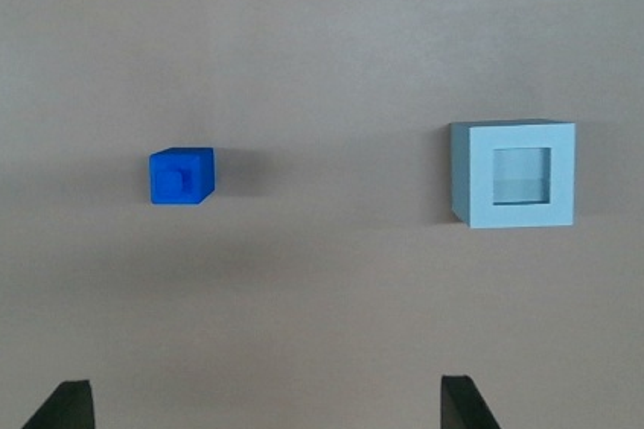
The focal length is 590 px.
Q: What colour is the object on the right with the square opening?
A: Light blue
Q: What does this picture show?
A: A small dark blue block and a larger light blue block with a square recess sit apart on a plain grey surface, with two dark gripper fingers at the bottom edge.
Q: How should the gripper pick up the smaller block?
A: Open the fingers around two opposite sides of the block, then close them gently and lift straight up.
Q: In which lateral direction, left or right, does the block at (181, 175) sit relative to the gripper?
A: left
